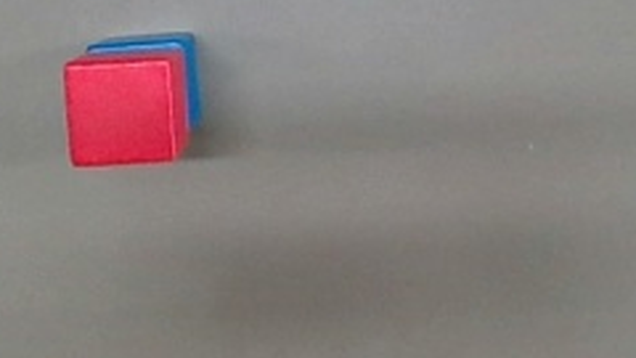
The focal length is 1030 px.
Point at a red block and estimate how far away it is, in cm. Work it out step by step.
Location: (125, 102)
Edges: (124, 55), (128, 164)
Span in the image = √((128 − 124)² + (164 − 55)²) = 109 px
Actual span ≈ 5.0 cm
Depth = focal length × actual span / span in the image = 1030 × 5.0 / 109 = 47.2 cm
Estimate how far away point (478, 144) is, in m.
0.57
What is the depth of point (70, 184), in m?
0.57
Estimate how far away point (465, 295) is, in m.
0.58
